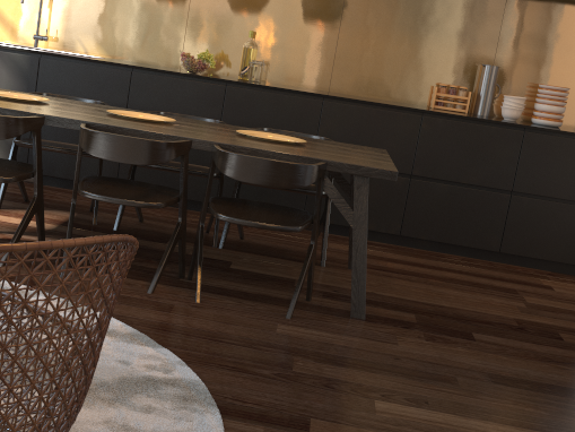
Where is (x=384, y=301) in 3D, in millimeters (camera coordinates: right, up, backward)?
(468, -416, -4957)

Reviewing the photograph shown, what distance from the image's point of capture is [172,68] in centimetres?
705

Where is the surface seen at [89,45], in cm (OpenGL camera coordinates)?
(-143, 124, -716)

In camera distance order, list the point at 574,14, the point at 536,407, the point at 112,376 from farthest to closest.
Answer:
the point at 574,14, the point at 536,407, the point at 112,376

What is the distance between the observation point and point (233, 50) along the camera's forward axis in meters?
7.12

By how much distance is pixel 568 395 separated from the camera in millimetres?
3933

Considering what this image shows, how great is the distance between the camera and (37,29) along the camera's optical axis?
7.03 metres

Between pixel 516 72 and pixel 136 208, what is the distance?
9.51 feet

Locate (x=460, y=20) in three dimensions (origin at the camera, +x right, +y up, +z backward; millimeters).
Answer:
(1170, 1332, -7026)

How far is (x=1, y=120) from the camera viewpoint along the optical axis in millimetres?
4210

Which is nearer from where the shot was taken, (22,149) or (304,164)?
(304,164)

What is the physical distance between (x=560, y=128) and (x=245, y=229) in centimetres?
220

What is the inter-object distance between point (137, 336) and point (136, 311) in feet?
1.20

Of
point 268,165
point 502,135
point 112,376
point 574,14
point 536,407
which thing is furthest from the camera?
point 574,14

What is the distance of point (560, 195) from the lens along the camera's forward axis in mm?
6472

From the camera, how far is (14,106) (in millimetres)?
4594

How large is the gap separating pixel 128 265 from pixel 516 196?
15.6 ft

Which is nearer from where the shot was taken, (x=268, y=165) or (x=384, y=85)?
(x=268, y=165)

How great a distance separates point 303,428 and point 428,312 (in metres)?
1.91

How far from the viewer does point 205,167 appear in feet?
19.1

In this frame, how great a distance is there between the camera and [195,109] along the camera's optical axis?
21.3ft

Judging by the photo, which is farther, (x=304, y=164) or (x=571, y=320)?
(x=571, y=320)

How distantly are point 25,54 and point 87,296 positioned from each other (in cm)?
495
